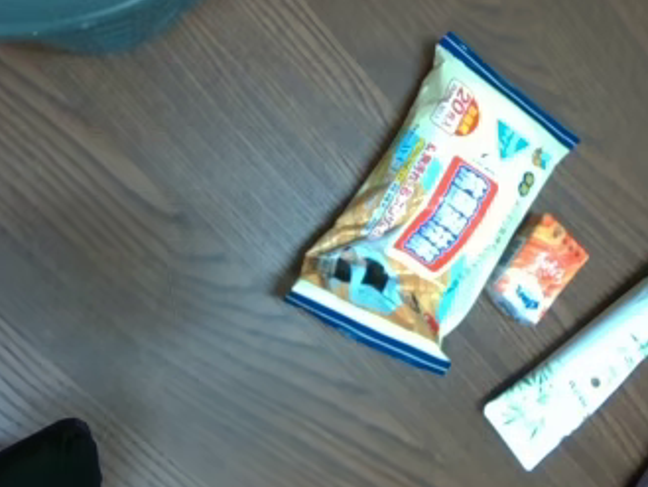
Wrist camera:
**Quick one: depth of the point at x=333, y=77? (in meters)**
0.460 m.

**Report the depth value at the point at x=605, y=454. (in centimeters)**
53.1 cm.

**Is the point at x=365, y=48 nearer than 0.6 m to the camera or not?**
Yes.

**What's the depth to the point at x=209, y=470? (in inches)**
18.0 in.

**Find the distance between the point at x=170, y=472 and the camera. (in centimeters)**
45.0 cm.

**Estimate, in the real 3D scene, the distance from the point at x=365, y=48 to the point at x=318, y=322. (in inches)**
7.9 in.

